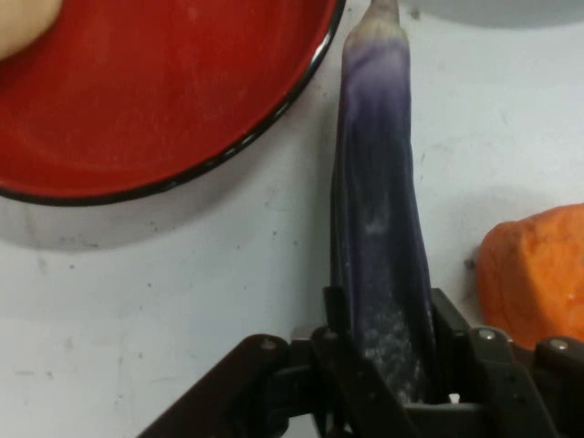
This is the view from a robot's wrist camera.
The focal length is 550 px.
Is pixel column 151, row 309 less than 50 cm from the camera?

yes

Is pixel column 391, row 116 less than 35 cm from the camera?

yes

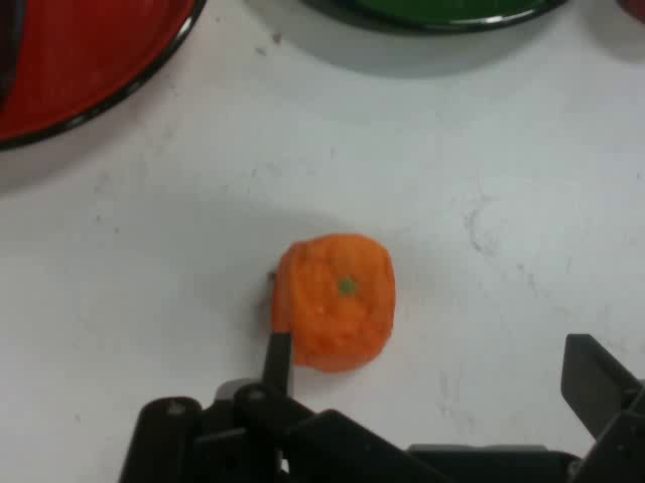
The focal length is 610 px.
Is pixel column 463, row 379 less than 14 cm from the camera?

no

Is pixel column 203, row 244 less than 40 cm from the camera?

yes

